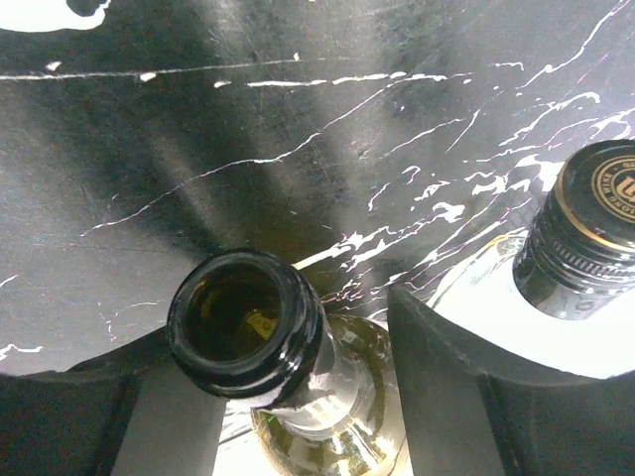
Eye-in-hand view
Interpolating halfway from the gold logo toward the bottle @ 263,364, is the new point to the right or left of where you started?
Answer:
left
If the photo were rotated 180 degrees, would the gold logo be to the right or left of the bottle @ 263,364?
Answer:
left
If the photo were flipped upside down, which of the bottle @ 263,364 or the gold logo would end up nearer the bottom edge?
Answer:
the gold logo
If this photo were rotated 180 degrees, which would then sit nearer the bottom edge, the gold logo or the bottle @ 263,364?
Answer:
the gold logo
